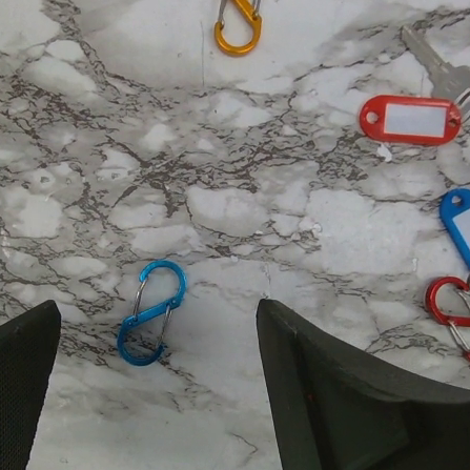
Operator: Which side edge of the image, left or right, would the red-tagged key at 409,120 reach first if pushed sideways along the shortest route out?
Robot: right
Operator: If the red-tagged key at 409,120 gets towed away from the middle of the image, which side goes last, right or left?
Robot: left
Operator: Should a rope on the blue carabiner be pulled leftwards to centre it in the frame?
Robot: no
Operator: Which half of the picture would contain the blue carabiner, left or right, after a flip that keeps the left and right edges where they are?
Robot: left
